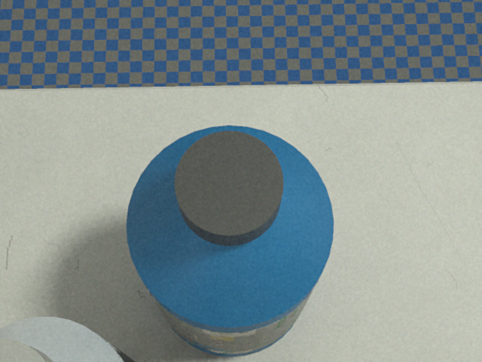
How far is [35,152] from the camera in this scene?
38.7cm

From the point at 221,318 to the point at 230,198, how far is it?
50 millimetres

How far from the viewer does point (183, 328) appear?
30.1 centimetres

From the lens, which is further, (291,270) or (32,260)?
(32,260)

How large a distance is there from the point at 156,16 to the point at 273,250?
112.8 centimetres

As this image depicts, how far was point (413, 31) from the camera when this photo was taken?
1.324m

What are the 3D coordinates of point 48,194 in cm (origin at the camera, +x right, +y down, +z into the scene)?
(-8.8, 0.6, 38.2)

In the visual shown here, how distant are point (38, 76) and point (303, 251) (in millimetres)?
1109

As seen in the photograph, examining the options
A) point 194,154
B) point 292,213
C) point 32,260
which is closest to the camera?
point 194,154

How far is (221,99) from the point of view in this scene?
1.299ft

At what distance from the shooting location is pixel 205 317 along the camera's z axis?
0.260 metres

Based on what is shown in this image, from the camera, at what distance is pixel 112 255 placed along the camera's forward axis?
1.225ft

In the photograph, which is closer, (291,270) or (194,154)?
(194,154)

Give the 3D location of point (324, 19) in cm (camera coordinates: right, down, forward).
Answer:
(13.3, -25.9, 132.9)

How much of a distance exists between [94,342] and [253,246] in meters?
0.056

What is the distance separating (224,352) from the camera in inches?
13.49

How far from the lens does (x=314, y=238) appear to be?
0.856 ft

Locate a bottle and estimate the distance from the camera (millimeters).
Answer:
(230, 237), 225 millimeters
